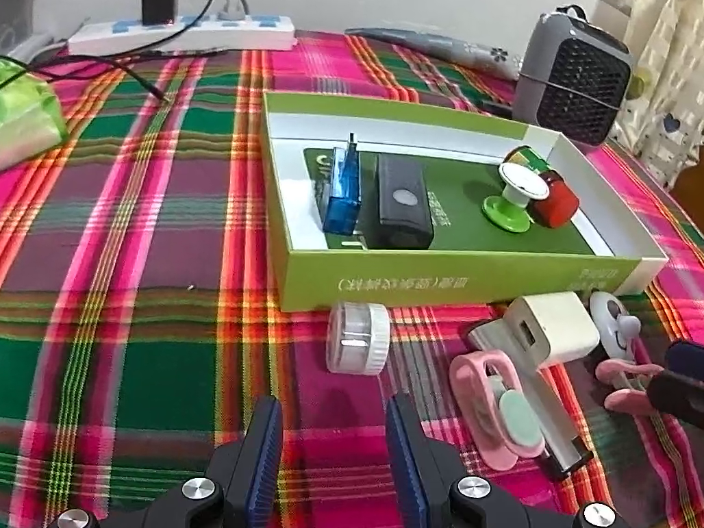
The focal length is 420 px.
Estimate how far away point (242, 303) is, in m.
0.173
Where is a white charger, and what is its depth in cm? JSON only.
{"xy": [554, 330], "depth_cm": 16.6}
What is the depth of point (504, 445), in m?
0.131
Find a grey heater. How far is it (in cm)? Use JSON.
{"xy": [571, 80], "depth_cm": 29.6}
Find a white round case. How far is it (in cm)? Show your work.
Position in the image: (359, 338)
Edges: (355, 374), (361, 303)
Size in the image = √((361 - 355)² + (374 - 303)²) = 71 px
Physical size ≈ 2.5 cm
Distance = focal length × physical size / size in the image = 420 × 2.5 / 71 = 14.8 cm
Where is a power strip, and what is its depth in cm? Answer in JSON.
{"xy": [246, 36], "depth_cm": 37.7}
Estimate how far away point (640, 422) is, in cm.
16.4
